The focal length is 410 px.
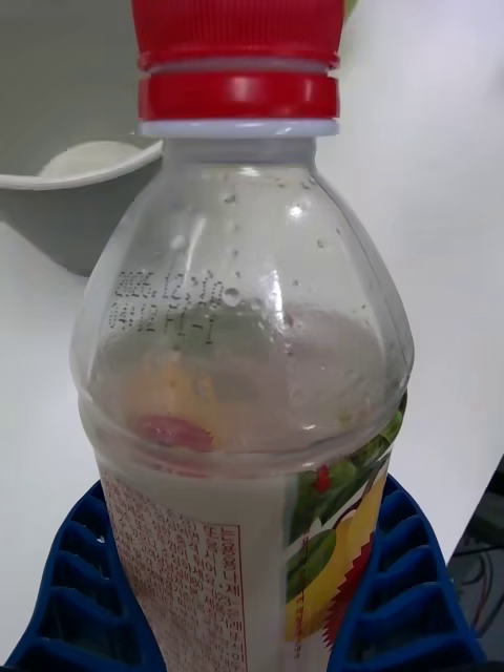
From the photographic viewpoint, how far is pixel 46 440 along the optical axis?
0.383m

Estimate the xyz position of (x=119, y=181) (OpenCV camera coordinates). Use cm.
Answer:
(-6.9, -8.2, 21.4)

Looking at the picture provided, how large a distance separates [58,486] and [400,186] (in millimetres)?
492

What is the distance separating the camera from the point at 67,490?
0.378 m

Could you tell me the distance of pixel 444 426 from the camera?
44.9 cm

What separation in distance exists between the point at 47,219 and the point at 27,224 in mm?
21

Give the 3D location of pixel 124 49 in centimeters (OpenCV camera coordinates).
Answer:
(-10.2, -23.3, 33.0)

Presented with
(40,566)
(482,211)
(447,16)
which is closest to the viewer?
(40,566)

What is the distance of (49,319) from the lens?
1.322 ft

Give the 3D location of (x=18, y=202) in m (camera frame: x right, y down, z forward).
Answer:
(-0.128, -0.075, 0.225)

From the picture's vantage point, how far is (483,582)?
126.1cm

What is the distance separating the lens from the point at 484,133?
1.721 ft

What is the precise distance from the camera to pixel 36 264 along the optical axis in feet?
1.341

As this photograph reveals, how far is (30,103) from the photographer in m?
0.358

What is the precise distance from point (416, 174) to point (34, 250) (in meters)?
0.441

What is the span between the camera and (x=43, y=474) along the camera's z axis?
1.239 ft

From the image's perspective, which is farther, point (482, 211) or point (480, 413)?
point (482, 211)

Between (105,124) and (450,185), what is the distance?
1.323 ft

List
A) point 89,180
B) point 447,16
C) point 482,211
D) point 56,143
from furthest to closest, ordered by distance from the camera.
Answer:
point 447,16
point 482,211
point 56,143
point 89,180

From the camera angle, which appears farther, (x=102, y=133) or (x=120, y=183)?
(x=102, y=133)

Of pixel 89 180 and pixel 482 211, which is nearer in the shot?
pixel 89 180

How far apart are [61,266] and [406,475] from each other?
1.360ft

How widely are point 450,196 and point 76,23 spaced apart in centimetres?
42.8
